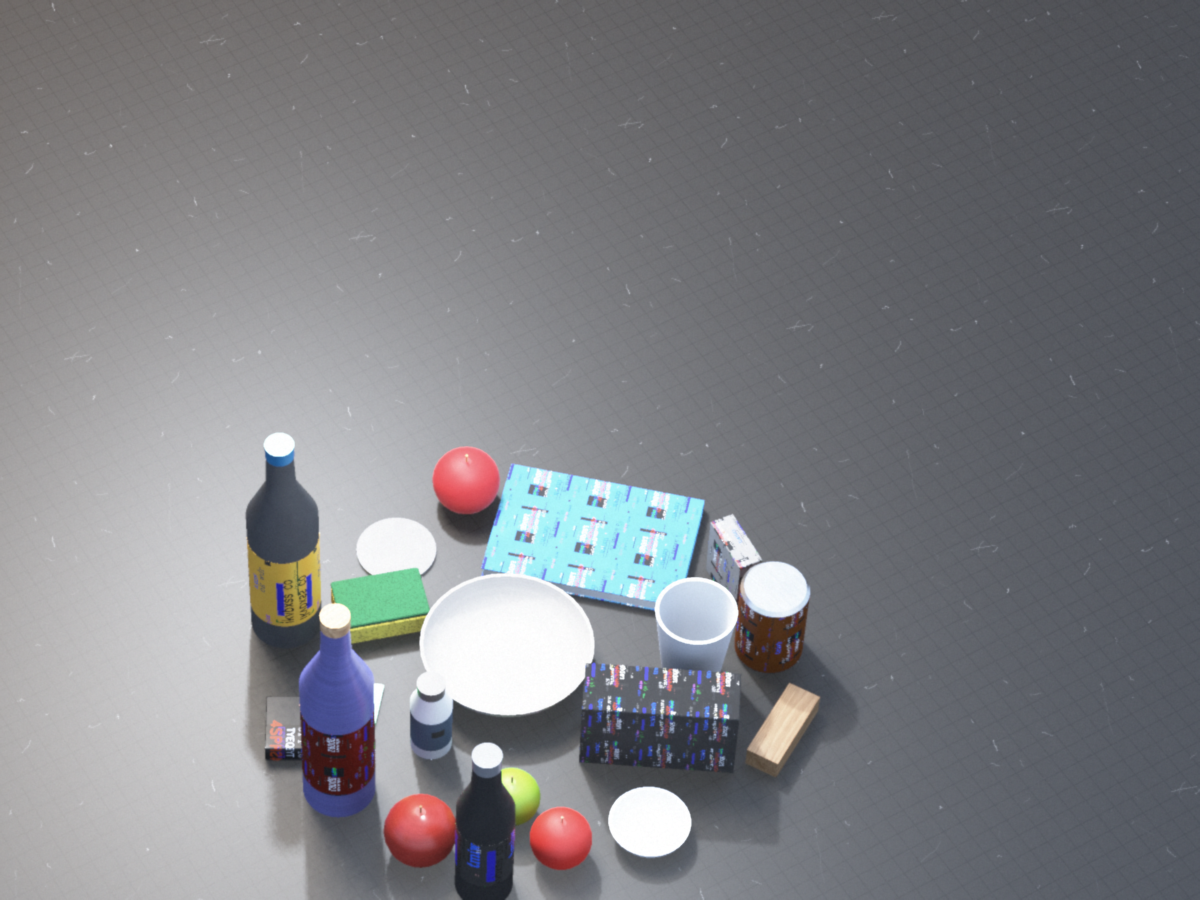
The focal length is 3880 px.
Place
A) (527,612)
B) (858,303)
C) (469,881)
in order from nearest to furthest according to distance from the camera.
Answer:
(469,881) → (527,612) → (858,303)

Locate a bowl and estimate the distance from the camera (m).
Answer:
(507, 644), 4.173 m

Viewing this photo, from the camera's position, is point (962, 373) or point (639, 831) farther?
point (962, 373)

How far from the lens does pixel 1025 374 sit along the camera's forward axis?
4445 mm

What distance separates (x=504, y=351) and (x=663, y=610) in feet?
1.55

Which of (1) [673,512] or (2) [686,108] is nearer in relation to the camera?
(1) [673,512]

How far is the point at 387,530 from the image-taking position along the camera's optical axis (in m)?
4.26

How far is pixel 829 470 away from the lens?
4346mm

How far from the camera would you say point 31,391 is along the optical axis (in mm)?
4373

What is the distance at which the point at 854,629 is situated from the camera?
4209 mm

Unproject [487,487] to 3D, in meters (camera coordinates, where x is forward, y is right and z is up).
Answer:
(4.247, -0.123, -0.041)

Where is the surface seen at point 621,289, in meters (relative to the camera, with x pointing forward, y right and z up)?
(4.503, 0.025, 0.186)

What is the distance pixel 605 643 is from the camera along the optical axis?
4.18 m

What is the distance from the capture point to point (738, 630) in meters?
4.15

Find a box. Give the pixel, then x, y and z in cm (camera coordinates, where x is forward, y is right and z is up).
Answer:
(729, 555), at (416.5, 13.9, -11.3)

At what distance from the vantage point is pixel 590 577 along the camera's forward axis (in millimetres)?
4218

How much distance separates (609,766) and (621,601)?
21.5cm

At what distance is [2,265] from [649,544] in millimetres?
845

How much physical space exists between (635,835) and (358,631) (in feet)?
1.25
